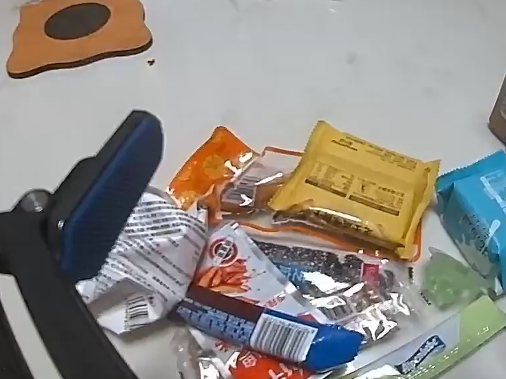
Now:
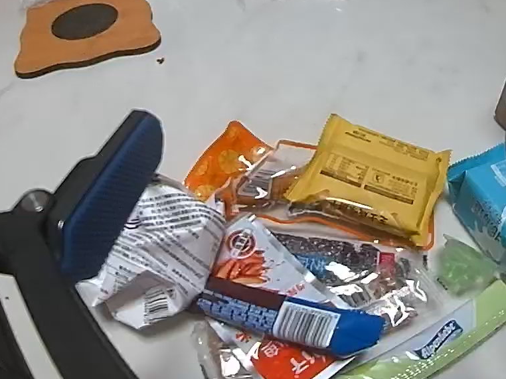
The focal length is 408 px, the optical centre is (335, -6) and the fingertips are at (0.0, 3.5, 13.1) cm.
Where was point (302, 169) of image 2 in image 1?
[287, 177]
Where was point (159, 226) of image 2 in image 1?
[139, 232]
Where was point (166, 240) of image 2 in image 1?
[145, 248]
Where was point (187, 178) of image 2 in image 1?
[171, 183]
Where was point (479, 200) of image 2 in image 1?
[466, 212]
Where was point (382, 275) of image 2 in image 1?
[366, 287]
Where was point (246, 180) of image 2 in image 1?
[230, 187]
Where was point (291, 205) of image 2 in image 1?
[275, 213]
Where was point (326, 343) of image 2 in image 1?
[302, 357]
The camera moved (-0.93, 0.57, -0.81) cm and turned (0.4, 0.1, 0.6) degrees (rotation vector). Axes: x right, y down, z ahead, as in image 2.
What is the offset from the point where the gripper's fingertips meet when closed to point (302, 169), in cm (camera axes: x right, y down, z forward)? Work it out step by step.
Match in image 1: (287, 177)
Lens distortion: too large to triangulate
Depth ≈ 26.7 cm
Right of the camera ≈ -2.3 cm
Down from the camera ≈ 12.3 cm
Offset = (right, down, depth) − fingertips = (-2.3, 12.3, 26.7) − (0.0, 3.5, 13.1) = (-2.3, 8.8, 13.6) cm
Would the fingertips close on that exact spot? no
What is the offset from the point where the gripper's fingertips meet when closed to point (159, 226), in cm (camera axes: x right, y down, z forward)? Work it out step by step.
Match in image 1: (139, 232)
Lens distortion: too large to triangulate
Depth ≈ 18.3 cm
Right of the camera ≈ -9.7 cm
Down from the camera ≈ 12.8 cm
Offset = (right, down, depth) − fingertips = (-9.7, 12.8, 18.3) − (0.0, 3.5, 13.1) = (-9.7, 9.3, 5.2) cm
Would the fingertips close on that exact spot? no
